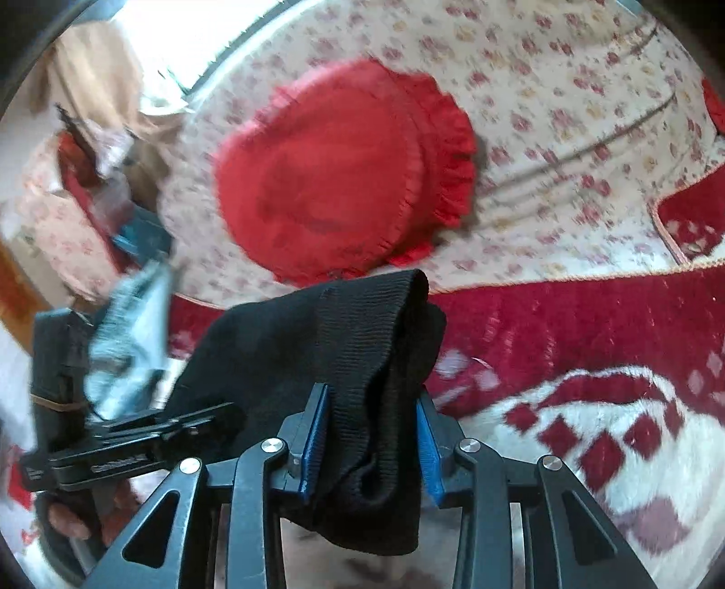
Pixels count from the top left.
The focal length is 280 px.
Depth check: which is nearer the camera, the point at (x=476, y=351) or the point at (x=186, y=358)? Comparing how far the point at (x=476, y=351) and the point at (x=186, y=358) are from the camera, the nearer is the point at (x=476, y=351).
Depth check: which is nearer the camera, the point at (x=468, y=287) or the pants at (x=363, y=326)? Comparing how far the point at (x=468, y=287) and the pants at (x=363, y=326) are from the camera, the nearer is the pants at (x=363, y=326).
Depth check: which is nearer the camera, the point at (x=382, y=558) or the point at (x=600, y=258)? Comparing how far the point at (x=382, y=558) and the point at (x=600, y=258) are from the camera, the nearer is the point at (x=382, y=558).
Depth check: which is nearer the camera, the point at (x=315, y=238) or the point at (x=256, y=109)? Comparing how far the point at (x=315, y=238) and the point at (x=256, y=109) are from the camera, the nearer is the point at (x=315, y=238).
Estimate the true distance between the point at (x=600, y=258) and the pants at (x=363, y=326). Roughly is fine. The real-world distance between the point at (x=600, y=258) and the pants at (x=363, y=326) is approximately 269 mm.
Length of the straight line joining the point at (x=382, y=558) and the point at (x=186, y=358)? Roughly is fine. A straight line from the point at (x=382, y=558) to the point at (x=186, y=358) would be 476 mm long.
